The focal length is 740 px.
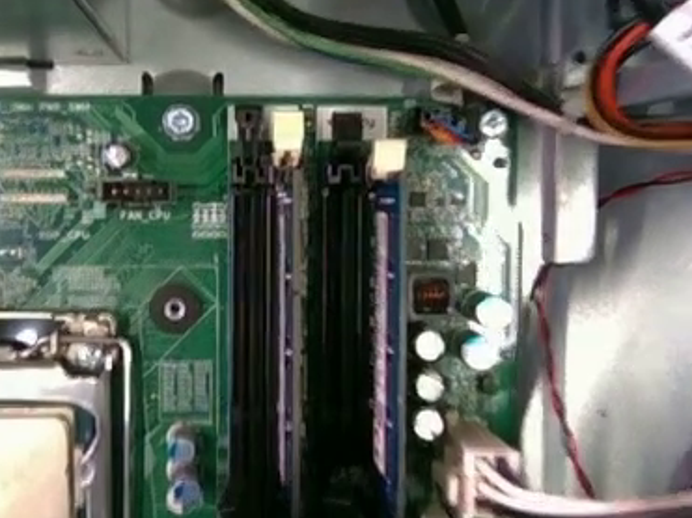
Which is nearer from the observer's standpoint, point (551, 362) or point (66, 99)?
point (66, 99)

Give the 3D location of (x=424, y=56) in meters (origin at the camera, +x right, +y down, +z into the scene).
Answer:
(0.017, -0.046, 0.169)

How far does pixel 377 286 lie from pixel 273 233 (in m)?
0.027

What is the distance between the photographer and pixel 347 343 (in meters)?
0.163

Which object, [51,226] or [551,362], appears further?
[551,362]

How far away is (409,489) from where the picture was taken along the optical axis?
0.175m

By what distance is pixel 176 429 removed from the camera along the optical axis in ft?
0.562

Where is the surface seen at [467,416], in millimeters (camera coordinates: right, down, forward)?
(27, 36, 177)

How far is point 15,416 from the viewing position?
0.526 feet

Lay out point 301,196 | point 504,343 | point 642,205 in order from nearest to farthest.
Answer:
point 301,196 → point 504,343 → point 642,205

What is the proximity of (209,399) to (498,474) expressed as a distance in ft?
0.214

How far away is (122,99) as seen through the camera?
0.164 metres

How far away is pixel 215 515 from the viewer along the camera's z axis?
0.174 metres

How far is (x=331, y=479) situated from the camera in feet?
0.552

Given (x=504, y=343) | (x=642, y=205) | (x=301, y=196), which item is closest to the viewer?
(x=301, y=196)

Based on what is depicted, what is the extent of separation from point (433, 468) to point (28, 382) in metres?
0.093

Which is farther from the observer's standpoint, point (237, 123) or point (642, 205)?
point (642, 205)

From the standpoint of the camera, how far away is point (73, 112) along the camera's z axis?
0.163m

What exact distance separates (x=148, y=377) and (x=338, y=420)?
0.148ft

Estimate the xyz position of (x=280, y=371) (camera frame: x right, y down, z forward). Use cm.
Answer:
(-1.4, 2.4, 15.9)

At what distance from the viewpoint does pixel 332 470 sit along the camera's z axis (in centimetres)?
16.4

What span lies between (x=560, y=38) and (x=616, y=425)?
101 mm

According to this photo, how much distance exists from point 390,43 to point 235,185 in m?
0.048
